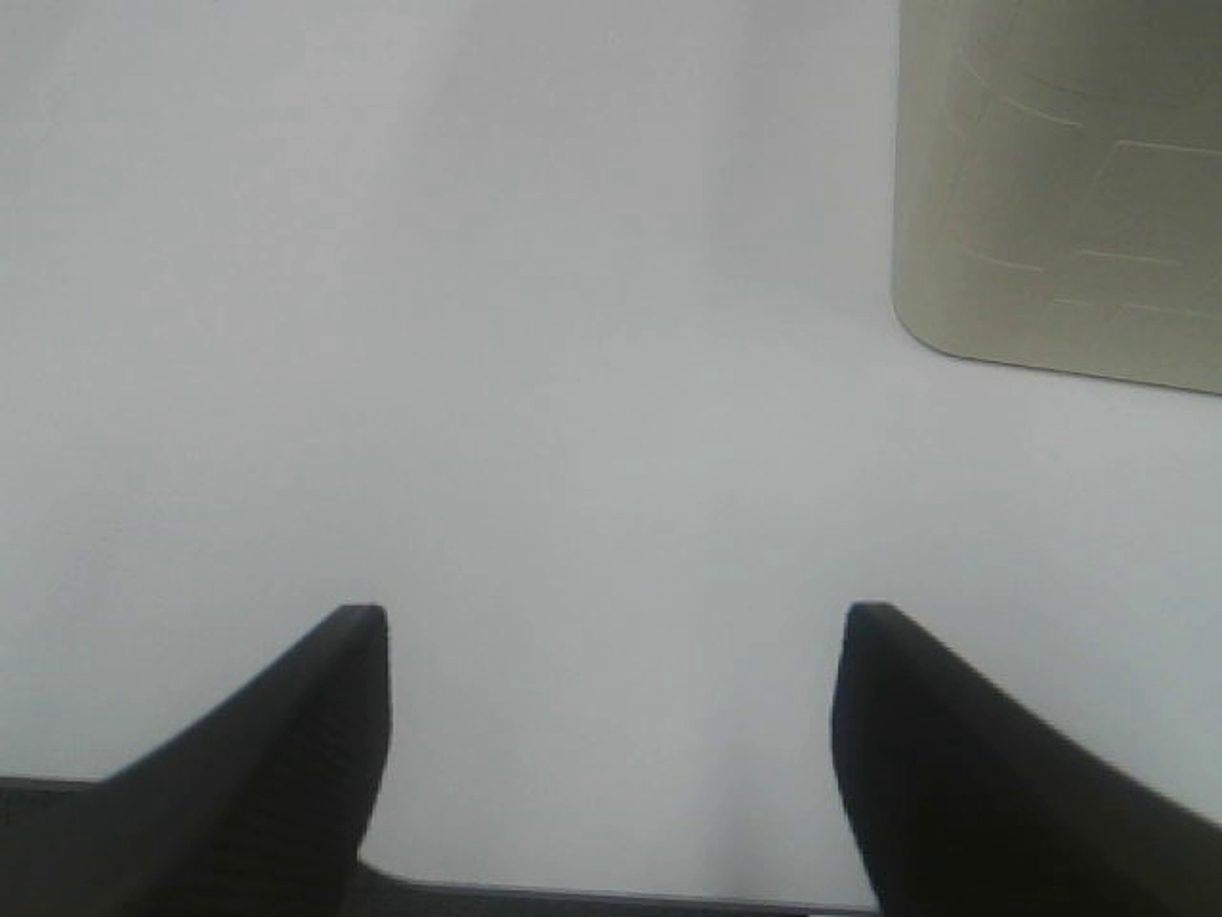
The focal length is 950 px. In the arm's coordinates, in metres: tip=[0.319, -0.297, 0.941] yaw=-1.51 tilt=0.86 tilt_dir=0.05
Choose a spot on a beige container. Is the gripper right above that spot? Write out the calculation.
Beige container: pixel (1058, 170)
Spot straight below the gripper: (584, 838)
Offset right in the picture: about 0.154 m
Offset up in the picture: about 0.196 m
Picture right, in the arm's axes = (cos(yaw), sin(yaw)) = (cos(-1.51), sin(-1.51)) = (0.061, -0.998)
Picture up, in the arm's axes = (-sin(yaw), cos(yaw)) = (0.998, 0.061)
Move = offset right * picture right + offset up * picture up = 0.154 * (0.061, -0.998) + 0.196 * (0.998, 0.061) = (0.205, -0.142) m
Goal = tip + move = (0.319, -0.297) + (0.205, -0.142) = (0.524, -0.439) m
Distance to move = sqrt(0.205^2 + (-0.142)^2) = 0.249 m
Lined up (within 0.02 m)? 0.249 >= 0.02, so no
